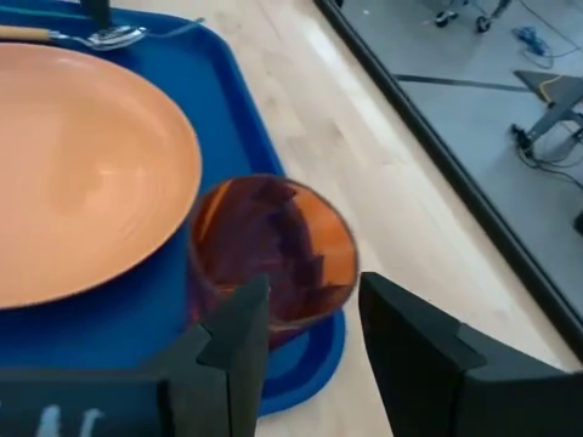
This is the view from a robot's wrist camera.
Query: How far forward must the end effector still travel before its fingertips draw even with the cup located at [273, 249] in mm?
Result: Around 108 mm to go.
Query: am i left of the cup located at [273, 249]
Result: No
